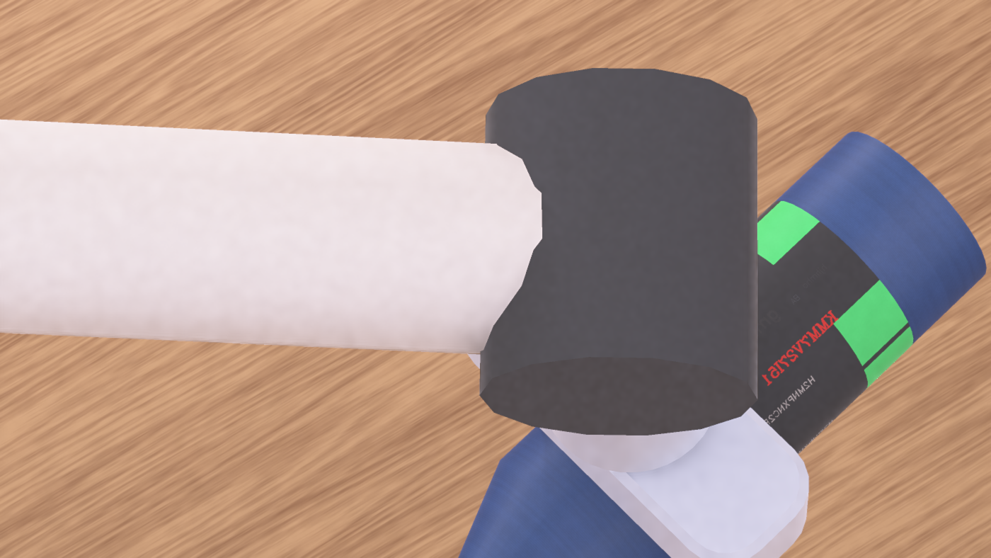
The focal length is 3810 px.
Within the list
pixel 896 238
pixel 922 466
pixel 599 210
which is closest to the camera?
pixel 599 210

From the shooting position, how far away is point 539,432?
56.23 inches

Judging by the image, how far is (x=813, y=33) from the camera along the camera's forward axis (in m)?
1.858

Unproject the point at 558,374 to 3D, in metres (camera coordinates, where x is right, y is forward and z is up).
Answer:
(0.019, 1.165, -0.029)

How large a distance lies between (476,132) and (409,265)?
2.231 ft

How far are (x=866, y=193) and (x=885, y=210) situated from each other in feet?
0.034

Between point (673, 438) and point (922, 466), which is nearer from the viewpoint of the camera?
point (673, 438)

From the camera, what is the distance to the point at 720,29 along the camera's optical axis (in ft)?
6.098

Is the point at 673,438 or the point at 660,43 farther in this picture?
the point at 660,43

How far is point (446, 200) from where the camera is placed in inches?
46.02

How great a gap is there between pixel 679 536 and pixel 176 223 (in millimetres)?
254

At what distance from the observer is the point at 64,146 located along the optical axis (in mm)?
1169

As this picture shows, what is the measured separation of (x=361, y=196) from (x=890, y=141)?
0.713 m

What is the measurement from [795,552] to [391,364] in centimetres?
21.0

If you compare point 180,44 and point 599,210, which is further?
point 180,44

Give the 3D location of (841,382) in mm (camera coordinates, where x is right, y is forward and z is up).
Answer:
(130, 1431, -39)

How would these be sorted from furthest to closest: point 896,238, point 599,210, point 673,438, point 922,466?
1. point 922,466
2. point 896,238
3. point 673,438
4. point 599,210

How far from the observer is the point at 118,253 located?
3.803 feet

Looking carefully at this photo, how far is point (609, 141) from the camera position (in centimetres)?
117.0

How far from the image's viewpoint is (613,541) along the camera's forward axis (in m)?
1.402

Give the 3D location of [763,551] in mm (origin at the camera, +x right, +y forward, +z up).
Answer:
(93, 1330, -95)

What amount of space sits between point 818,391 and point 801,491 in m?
0.105

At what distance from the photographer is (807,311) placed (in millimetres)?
1421
